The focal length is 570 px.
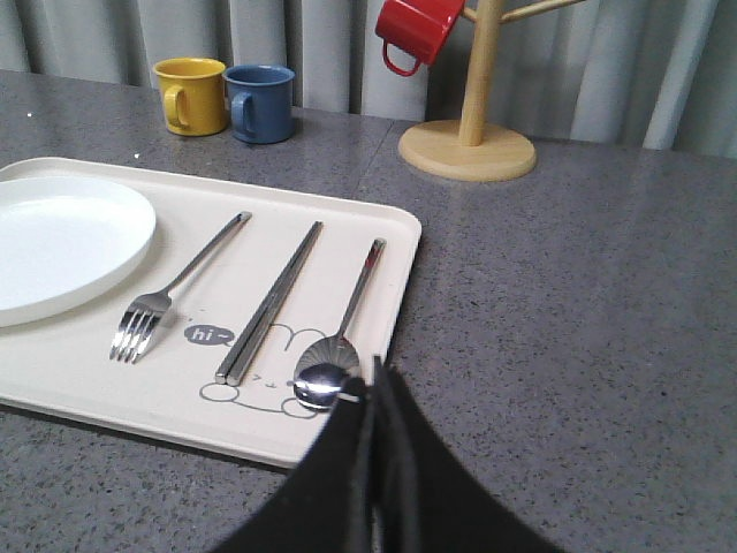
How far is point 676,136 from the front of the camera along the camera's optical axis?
0.660 metres

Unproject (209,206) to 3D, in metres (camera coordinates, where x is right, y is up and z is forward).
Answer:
(-0.134, 0.049, 0.490)

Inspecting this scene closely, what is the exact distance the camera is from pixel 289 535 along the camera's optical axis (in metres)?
0.064

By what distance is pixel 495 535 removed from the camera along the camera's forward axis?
63mm

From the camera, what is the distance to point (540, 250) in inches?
18.09

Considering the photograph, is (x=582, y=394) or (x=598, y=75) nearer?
(x=582, y=394)

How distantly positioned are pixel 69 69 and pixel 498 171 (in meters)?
0.609

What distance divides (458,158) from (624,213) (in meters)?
0.165

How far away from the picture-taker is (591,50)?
628 millimetres

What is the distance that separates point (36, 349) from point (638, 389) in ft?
1.166

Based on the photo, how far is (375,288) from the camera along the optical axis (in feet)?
1.325

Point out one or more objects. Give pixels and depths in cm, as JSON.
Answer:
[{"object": "tray", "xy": [116, 393], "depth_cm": 31.3}, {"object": "fork", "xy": [162, 295], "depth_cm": 36.3}]

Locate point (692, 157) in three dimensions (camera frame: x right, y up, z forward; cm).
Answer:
(36.5, 11.8, 63.7)

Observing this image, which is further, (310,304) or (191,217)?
(191,217)

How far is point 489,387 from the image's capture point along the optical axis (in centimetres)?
33.1

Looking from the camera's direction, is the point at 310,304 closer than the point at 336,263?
Yes

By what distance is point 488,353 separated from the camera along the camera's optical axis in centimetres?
35.5

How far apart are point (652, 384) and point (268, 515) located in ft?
1.078
